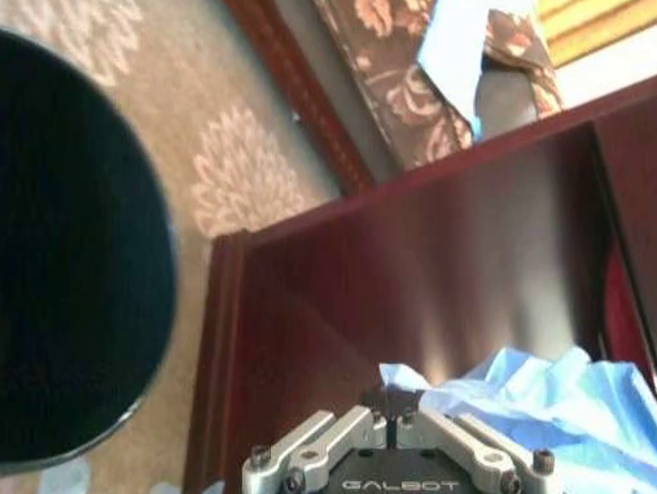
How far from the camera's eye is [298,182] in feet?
3.833

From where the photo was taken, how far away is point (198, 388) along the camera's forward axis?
0.714 m

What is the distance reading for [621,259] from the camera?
506mm

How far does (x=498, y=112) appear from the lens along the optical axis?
119.9 cm

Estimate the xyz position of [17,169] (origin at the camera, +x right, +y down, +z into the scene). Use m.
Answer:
(-0.275, -0.051, 0.401)

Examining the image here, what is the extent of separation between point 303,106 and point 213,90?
229 millimetres

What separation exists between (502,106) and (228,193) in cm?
80.4

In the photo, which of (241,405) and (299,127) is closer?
(241,405)

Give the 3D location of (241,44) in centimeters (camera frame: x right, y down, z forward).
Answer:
(-20.2, -35.5, 102.1)

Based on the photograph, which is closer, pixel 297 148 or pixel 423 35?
pixel 423 35

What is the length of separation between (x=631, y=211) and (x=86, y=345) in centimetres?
63.2

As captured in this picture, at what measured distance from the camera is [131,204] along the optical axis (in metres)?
0.409

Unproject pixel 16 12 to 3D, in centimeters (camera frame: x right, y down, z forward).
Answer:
(-39.5, -22.3, 57.8)

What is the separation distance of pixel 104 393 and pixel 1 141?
0.180 meters

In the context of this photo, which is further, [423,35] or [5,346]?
[423,35]

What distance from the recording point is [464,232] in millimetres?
642

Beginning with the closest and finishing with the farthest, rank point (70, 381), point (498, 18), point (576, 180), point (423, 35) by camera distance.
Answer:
1. point (70, 381)
2. point (576, 180)
3. point (423, 35)
4. point (498, 18)

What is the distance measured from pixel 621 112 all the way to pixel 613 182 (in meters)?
0.084

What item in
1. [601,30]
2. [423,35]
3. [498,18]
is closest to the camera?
[423,35]

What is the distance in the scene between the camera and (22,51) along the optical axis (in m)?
0.309

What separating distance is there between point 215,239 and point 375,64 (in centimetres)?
41.2

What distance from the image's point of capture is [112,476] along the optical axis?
0.567 m

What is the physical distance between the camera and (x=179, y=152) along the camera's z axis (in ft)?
2.601
